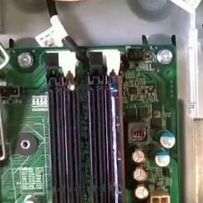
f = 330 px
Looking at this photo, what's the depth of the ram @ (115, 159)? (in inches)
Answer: The depth is 6.3 in.
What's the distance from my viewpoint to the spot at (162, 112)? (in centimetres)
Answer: Depth: 17.4 cm.
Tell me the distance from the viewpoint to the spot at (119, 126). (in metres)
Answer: It's about 0.156 m away.
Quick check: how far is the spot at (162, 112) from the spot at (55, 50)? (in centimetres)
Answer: Somewhere around 6.4 cm.
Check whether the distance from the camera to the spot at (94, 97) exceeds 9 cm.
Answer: yes
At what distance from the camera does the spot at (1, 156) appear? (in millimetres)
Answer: Around 164 mm.
